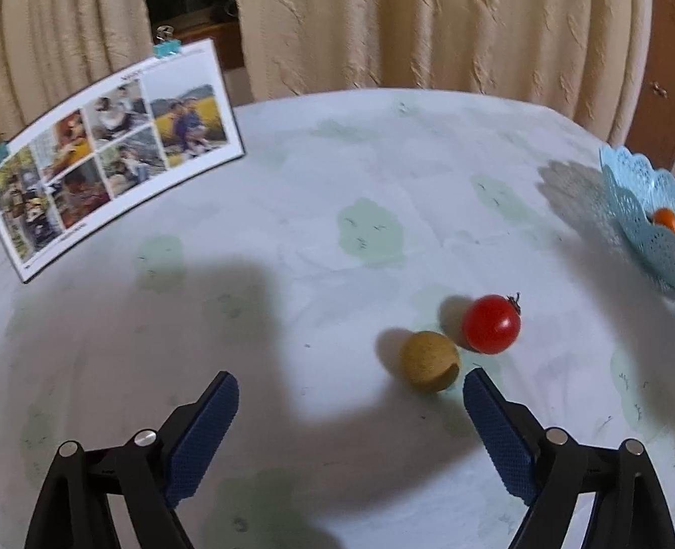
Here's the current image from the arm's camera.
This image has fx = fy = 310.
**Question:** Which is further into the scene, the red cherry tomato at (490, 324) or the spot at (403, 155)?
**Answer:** the spot at (403, 155)

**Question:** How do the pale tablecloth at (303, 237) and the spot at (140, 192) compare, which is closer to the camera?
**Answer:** the pale tablecloth at (303, 237)

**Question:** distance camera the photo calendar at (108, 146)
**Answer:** 21.9 cm

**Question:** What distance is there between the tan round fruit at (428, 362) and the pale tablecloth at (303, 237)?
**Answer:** 12.2 cm

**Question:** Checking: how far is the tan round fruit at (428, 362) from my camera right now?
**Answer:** 11.8 cm

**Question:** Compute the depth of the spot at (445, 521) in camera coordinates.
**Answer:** 8.8 cm

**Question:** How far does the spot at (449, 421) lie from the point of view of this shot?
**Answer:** 11.8 cm

